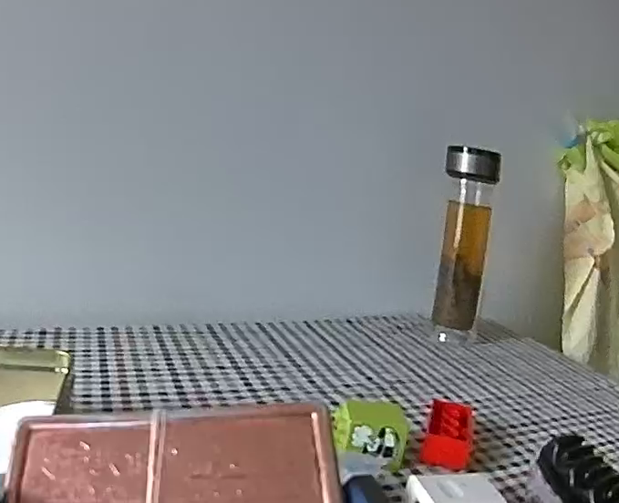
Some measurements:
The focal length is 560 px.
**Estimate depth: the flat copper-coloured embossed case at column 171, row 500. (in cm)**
10.0

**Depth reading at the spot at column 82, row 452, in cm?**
10.5

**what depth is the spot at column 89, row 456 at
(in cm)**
10.4

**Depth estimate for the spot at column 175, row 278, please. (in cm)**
56.0

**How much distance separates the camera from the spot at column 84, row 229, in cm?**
51.1

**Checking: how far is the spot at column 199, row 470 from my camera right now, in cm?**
10.5

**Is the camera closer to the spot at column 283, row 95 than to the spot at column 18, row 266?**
no

